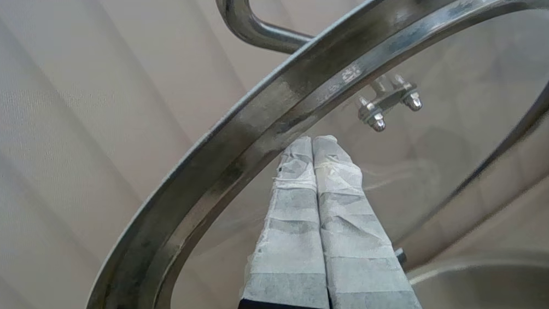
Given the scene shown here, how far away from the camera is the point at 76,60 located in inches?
11.66

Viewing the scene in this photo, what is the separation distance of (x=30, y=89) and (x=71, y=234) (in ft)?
0.441

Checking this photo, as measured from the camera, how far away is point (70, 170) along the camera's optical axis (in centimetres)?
31.7

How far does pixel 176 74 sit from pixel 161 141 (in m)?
0.064

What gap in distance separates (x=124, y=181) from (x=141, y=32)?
13.4 cm

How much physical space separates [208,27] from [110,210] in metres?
0.192

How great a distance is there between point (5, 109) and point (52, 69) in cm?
5.0

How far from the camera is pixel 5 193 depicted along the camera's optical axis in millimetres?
307

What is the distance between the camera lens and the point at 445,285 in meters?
0.347

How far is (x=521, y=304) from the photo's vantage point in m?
0.330

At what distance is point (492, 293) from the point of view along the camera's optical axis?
33.8 cm

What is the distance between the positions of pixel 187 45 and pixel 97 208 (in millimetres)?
172

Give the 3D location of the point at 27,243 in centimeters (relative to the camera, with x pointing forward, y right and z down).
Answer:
(32.4, -22.5, 8.1)

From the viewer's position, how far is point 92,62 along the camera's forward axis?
0.983 feet

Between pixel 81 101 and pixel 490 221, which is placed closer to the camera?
pixel 81 101

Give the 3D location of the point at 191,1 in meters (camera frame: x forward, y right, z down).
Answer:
(0.309, -0.071, -0.130)

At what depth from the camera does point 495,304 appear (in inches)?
13.44

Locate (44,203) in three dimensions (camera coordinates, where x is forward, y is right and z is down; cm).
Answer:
(31.8, -20.5, 4.4)

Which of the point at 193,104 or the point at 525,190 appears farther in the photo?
the point at 525,190

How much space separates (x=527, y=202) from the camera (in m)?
0.465

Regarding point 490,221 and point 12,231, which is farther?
point 490,221
